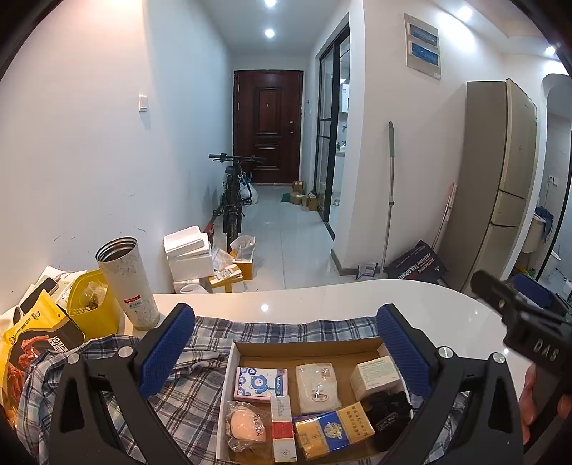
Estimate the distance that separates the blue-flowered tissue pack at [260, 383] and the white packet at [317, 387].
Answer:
~77 millimetres
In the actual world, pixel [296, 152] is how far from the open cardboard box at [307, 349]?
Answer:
~3917 millimetres
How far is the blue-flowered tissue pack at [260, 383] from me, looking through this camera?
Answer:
~251 millimetres
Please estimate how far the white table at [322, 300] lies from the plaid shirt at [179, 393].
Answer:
~331 millimetres
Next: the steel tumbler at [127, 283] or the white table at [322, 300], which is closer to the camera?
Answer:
the steel tumbler
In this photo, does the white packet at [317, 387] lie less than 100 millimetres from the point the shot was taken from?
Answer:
no
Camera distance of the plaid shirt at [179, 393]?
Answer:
~240 millimetres
